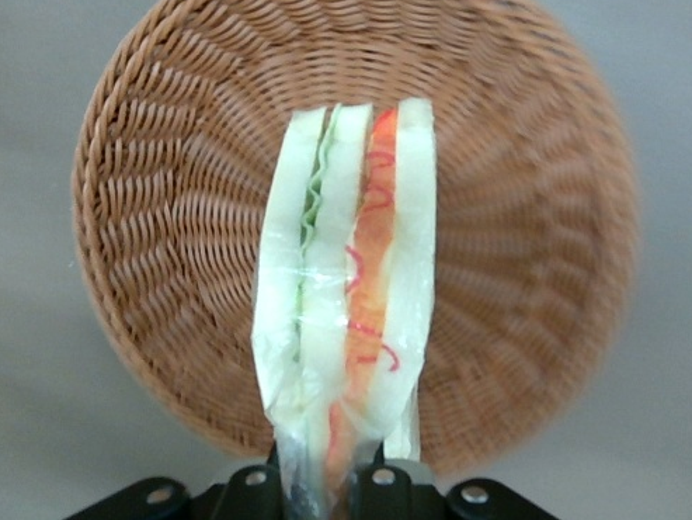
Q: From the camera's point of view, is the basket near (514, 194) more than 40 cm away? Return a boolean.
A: False
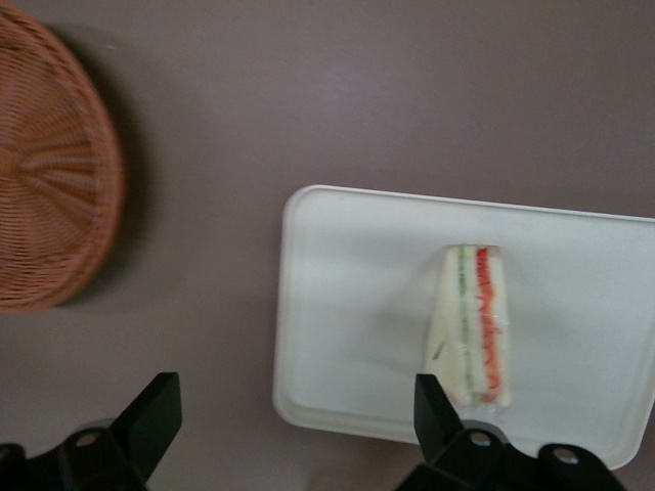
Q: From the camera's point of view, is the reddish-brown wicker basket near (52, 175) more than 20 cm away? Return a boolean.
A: True
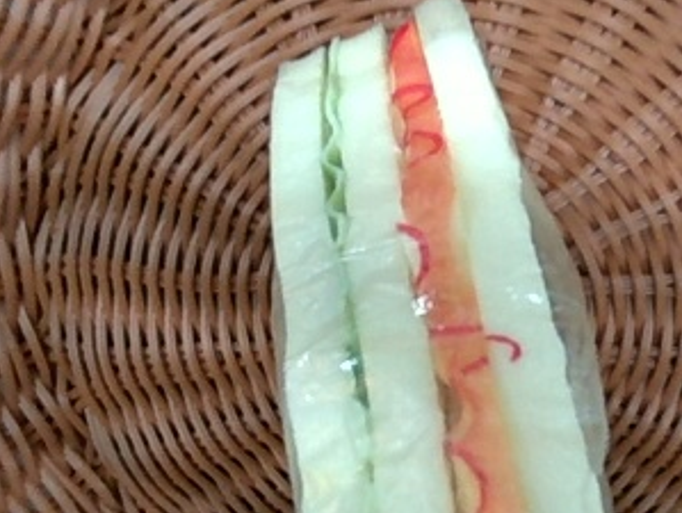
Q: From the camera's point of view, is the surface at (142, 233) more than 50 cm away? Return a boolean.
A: False
